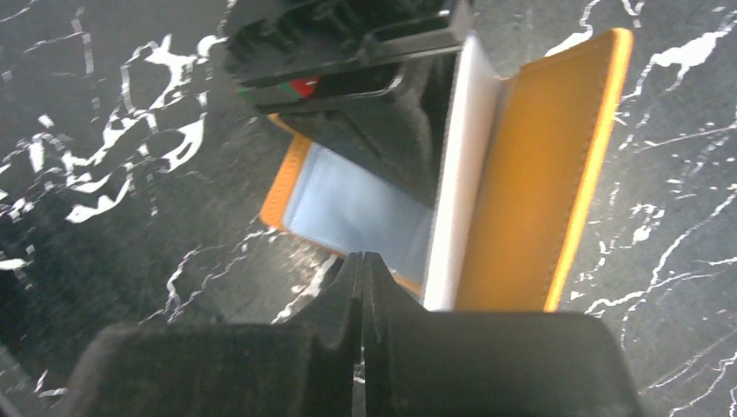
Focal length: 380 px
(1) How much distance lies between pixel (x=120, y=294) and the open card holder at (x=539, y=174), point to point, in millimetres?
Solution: approx. 190 millimetres
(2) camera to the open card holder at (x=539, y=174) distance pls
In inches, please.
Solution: approx. 4.4 inches
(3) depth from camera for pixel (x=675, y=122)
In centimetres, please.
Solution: approx. 17.2 centimetres
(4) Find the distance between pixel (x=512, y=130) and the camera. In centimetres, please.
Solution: approx. 13.1 centimetres
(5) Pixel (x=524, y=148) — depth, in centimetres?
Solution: approx. 12.1 centimetres
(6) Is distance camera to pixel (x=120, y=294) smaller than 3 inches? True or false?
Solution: false
